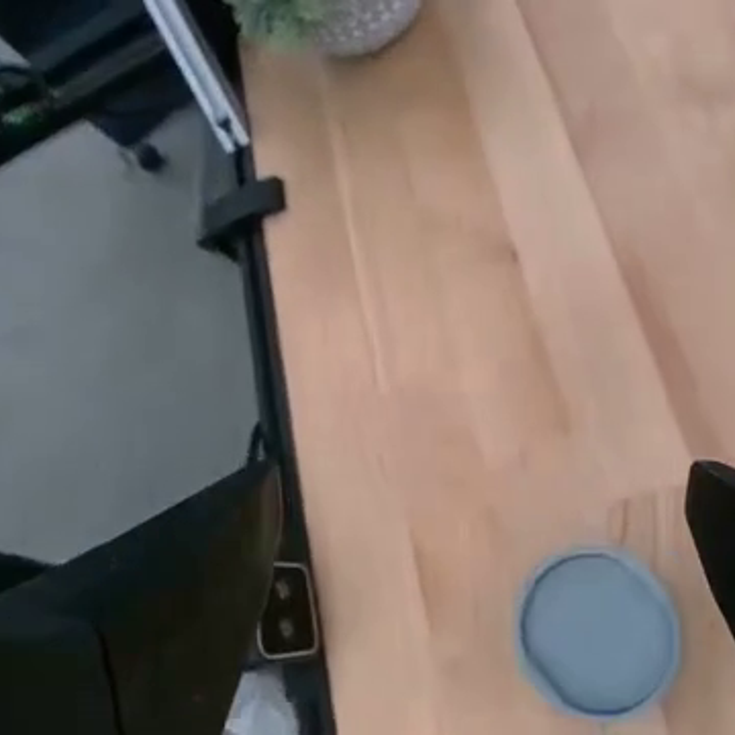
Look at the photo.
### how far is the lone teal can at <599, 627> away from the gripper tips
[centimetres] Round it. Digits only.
18

